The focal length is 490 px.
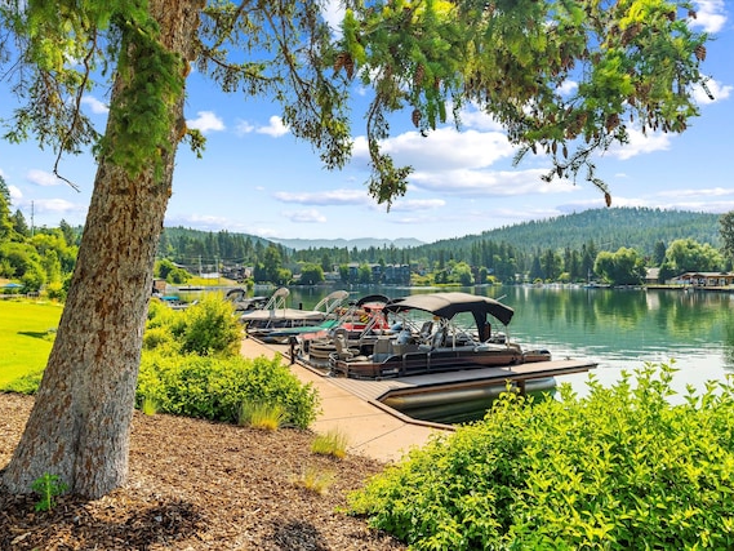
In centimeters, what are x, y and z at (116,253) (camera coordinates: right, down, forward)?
(-175, -15, 351)

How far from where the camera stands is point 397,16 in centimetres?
405

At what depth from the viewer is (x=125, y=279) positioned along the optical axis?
3.53 metres

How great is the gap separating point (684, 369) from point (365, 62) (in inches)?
937

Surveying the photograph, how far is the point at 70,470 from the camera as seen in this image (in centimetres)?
349

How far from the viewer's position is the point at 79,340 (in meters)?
3.50

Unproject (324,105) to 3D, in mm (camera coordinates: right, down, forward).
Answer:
(-501, -2015, 5869)

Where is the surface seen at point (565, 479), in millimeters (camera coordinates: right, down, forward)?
(1139, 1168, 2807)

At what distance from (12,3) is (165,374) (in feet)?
16.3

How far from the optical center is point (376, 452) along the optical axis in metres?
6.91

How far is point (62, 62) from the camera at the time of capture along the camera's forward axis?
574cm

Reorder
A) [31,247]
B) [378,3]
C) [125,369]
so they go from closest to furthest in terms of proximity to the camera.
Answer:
1. [125,369]
2. [378,3]
3. [31,247]

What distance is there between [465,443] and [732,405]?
5.94 feet

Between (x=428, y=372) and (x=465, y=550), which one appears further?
(x=428, y=372)

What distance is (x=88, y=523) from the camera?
10.5ft

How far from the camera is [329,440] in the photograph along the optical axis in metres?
5.93

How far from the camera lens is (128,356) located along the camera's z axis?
3.63 m

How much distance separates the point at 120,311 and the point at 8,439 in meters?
2.24

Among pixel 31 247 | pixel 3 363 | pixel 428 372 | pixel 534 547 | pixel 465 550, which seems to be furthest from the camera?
pixel 31 247

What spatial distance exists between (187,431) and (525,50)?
5164 millimetres

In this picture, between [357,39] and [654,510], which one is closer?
[654,510]

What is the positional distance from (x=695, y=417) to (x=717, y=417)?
13 centimetres

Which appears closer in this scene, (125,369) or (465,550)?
(465,550)
